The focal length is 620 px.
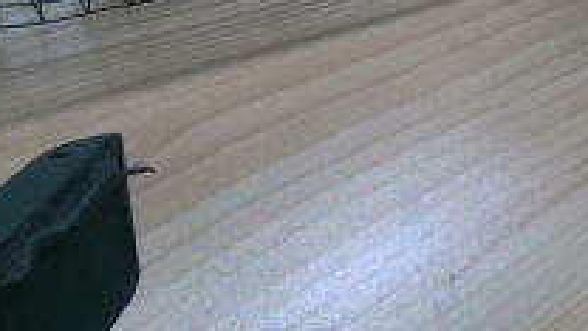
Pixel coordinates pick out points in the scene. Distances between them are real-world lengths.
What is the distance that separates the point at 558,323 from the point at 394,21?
0.391 feet

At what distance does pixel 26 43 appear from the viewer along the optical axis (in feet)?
0.622

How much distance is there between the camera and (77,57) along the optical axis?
0.189 meters

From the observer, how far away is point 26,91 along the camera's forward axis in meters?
0.178

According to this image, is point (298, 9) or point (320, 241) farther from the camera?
point (298, 9)

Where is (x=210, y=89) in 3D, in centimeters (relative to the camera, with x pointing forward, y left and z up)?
(18.8, 2.5, 2.3)

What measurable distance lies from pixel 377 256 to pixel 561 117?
0.293 feet

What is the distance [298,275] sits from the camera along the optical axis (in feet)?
0.499

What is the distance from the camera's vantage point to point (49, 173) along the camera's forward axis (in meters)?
0.087

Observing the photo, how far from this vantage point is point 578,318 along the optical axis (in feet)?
0.503

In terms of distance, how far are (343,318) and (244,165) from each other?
0.051 meters

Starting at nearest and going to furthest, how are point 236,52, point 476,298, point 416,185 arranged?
point 476,298 < point 416,185 < point 236,52

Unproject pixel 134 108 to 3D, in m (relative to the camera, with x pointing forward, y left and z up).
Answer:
(0.179, 0.045, 0.016)

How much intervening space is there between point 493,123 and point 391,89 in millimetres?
35

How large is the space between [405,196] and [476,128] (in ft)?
0.129

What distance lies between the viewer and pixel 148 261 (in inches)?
5.90

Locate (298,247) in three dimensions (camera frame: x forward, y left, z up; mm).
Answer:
(157, -1, -21)

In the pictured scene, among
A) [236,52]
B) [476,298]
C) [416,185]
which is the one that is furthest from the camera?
[236,52]

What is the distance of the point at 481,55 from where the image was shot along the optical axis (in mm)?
215

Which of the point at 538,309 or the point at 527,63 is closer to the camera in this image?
the point at 538,309

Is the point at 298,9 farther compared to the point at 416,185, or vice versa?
the point at 298,9

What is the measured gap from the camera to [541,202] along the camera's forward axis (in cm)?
17.6

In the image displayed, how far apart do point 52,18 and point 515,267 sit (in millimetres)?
157
